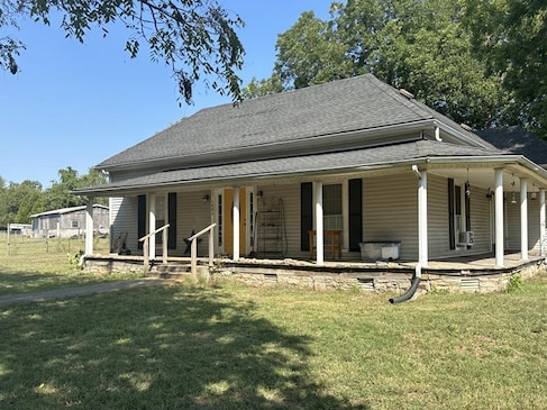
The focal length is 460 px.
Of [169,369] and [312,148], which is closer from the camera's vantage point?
[169,369]

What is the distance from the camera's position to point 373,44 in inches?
1100

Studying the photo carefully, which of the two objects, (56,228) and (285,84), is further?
(56,228)

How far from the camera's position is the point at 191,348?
17.7 feet

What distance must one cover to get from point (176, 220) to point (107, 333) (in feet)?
31.6

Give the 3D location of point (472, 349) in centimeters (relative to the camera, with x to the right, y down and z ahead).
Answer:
(228, 166, 523)

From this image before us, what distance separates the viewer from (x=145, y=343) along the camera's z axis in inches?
222

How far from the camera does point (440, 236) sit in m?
12.1

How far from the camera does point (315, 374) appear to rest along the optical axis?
4449 mm

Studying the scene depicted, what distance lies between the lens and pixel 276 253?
43.9ft

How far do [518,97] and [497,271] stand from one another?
13.0 meters

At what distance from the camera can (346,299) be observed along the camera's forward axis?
8.74 m

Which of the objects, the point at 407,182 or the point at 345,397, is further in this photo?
the point at 407,182

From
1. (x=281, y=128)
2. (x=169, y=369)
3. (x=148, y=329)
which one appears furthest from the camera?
(x=281, y=128)

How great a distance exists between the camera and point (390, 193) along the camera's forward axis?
38.2 feet

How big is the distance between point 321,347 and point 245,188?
8.61m

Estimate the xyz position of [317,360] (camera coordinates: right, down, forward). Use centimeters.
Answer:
(47, 167, 491)

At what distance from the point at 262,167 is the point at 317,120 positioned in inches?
105

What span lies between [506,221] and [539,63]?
5.98 metres

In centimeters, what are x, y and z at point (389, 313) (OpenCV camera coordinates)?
(183, 172, 724)

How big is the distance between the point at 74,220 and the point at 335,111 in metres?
40.5

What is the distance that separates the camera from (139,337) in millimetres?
5934

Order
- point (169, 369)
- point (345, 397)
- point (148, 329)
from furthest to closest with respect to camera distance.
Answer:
point (148, 329), point (169, 369), point (345, 397)
